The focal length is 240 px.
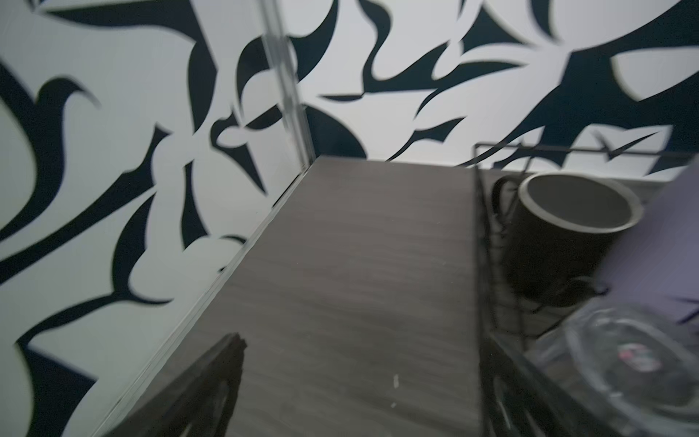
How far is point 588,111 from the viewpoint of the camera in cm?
40.4

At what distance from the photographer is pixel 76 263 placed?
244mm

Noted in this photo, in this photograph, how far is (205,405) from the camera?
7.2cm

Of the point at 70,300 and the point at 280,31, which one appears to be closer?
the point at 70,300

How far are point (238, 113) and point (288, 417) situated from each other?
410 millimetres

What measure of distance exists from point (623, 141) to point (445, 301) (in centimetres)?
42.5

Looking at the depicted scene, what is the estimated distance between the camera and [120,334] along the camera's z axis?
28.8cm

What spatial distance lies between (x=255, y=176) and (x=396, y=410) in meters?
0.415

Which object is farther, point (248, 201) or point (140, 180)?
point (248, 201)

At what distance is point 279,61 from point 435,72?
0.299 metres

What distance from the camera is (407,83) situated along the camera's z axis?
459 mm

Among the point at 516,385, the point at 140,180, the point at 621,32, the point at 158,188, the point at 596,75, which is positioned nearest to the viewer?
the point at 516,385

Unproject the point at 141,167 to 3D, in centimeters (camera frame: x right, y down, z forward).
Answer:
(-25.8, -4.6, 28.9)

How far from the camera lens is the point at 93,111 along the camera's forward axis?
0.244 meters

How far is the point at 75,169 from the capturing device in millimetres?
236

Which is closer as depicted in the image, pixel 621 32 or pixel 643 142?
pixel 621 32

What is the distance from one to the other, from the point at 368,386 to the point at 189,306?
0.301 meters

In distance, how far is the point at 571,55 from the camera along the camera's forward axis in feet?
1.217

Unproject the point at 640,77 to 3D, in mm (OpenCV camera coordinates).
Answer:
(420, -184, 362)

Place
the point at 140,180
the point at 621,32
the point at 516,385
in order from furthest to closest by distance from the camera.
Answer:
the point at 621,32
the point at 140,180
the point at 516,385

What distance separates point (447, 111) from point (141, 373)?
0.601 m

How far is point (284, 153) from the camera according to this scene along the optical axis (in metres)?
0.553

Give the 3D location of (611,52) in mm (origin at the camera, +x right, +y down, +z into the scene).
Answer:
(371, -215, 356)
